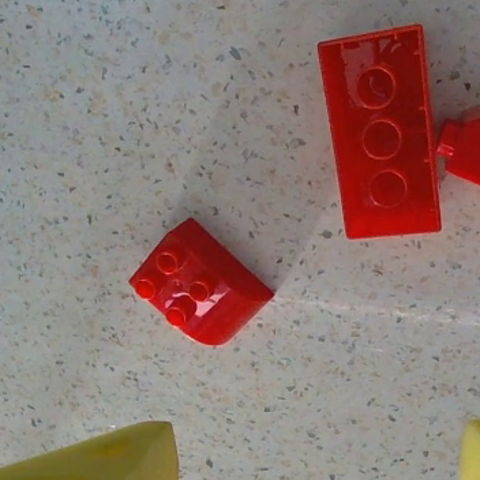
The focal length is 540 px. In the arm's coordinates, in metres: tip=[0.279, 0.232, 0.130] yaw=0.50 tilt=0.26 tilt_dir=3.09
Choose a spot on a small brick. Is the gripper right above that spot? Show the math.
Small brick: pixel (199, 281)
Going straight down, the gripper lands at: (386, 242)
Error right in the picture ≈ -0.067 m
Error up in the picture ≈ -0.012 m
Picture right, in the arm's axes = (cos(yaw), sin(yaw)) = (cos(0.50), sin(0.50)) = (0.878, 0.479)
Picture up, in the arm's axes = (-sin(yaw), cos(yaw)) = (-0.479, 0.878)
Move = error right · picture right + error up · picture up = -0.067 · (0.878, 0.479) + (-0.012) · (-0.479, 0.878) = (-0.053, -0.043) m
Goal = tip + move = (0.279, 0.232) + (-0.053, -0.043) = (0.226, 0.189) m
Length of the move = √((-0.053)² + (-0.043)²) = 0.068 m
Lined up (within 0.02 m)? 0.068 ≥ 0.02, so no
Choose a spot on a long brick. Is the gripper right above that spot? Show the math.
Long brick: pixel (379, 131)
Going straight down, the gripper lands at: (386, 242)
Error right in the picture ≈ -0.001 m
Error up in the picture ≈ 0.044 m
Picture right, in the arm's axes = (cos(yaw), sin(yaw)) = (cos(0.50), sin(0.50)) = (0.878, 0.479)
Picture up, in the arm's axes = (-sin(yaw), cos(yaw)) = (-0.479, 0.878)
Move = error right · picture right + error up · picture up = -0.001 · (0.878, 0.479) + 0.044 · (-0.479, 0.878) = (-0.022, 0.038) m
Goal = tip + move = (0.279, 0.232) + (-0.022, 0.038) = (0.257, 0.270) m
Length of the move = √((-0.022)² + 0.038²) = 0.044 m
Lined up (within 0.02 m)? 0.044 ≥ 0.02, so no
